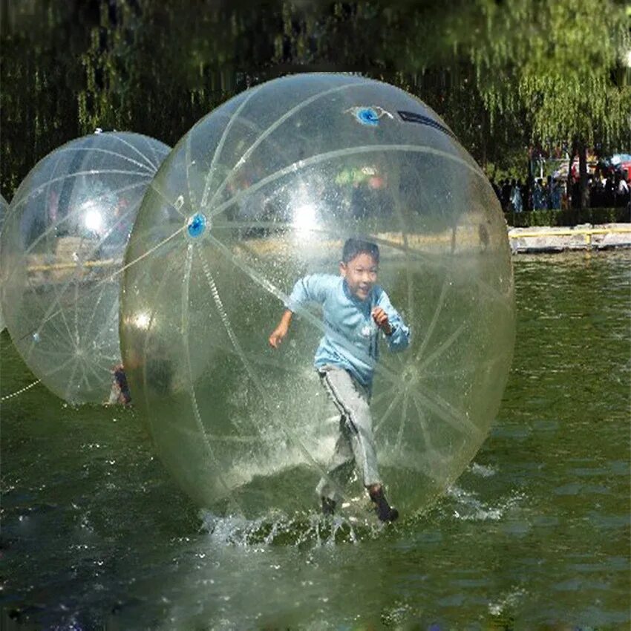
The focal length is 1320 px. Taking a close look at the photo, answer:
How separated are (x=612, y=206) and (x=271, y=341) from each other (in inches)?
1284

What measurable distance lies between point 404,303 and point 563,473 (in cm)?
232

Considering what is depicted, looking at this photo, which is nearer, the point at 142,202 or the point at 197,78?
the point at 142,202

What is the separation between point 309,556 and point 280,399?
81 centimetres

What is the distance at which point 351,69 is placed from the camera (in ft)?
86.0

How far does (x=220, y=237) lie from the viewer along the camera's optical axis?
20.3 feet

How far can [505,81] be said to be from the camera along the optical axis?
29.8 metres

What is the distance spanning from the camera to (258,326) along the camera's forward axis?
6.05m

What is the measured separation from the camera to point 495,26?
27.6m

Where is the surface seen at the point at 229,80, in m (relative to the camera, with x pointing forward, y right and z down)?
(25.38, -1.67, -4.53)

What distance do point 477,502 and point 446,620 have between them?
1778 millimetres

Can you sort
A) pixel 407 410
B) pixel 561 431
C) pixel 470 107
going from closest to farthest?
pixel 407 410
pixel 561 431
pixel 470 107

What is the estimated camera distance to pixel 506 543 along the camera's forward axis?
6.52 m

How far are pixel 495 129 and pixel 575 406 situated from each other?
77.6ft

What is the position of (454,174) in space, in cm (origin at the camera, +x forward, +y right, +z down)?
(644, 68, -69)

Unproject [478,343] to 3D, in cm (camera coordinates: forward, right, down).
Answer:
(636, 79, 13)

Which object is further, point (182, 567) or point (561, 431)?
point (561, 431)

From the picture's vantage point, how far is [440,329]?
619cm

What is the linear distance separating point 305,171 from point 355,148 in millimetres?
268

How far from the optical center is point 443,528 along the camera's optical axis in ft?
22.2

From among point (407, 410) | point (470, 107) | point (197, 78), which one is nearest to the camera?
point (407, 410)

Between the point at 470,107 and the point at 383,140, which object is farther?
the point at 470,107

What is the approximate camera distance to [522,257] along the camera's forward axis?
24953mm
